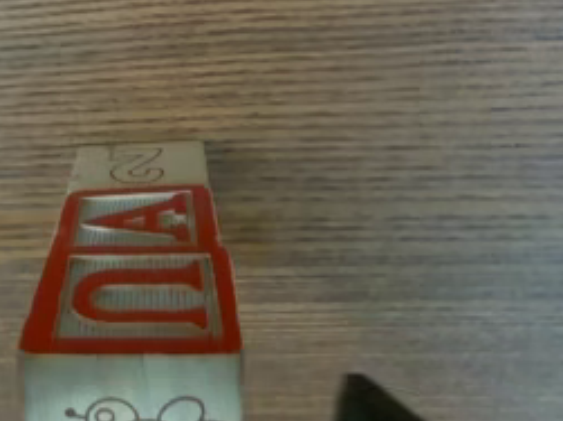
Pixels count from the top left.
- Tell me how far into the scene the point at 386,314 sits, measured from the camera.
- Depth: 0.207 m.
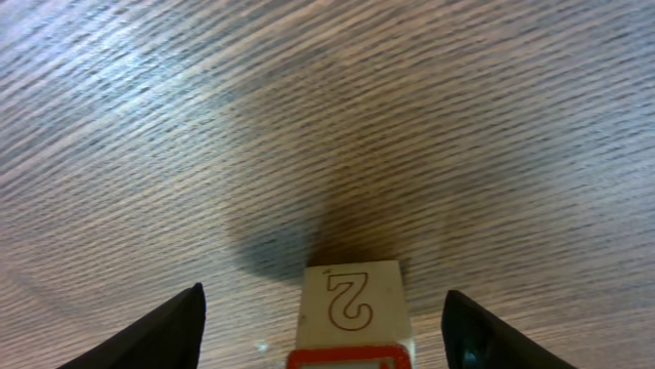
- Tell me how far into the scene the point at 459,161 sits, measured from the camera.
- Depth: 0.090 m.
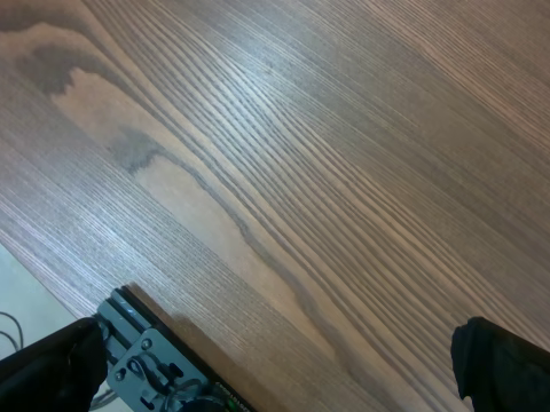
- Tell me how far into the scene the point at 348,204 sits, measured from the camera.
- Depth: 0.348 m.
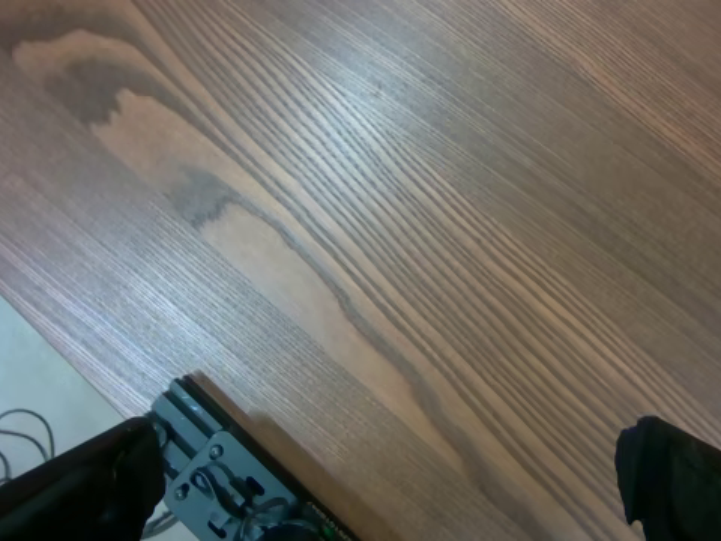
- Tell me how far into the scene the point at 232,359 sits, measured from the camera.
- Depth: 0.368 m.
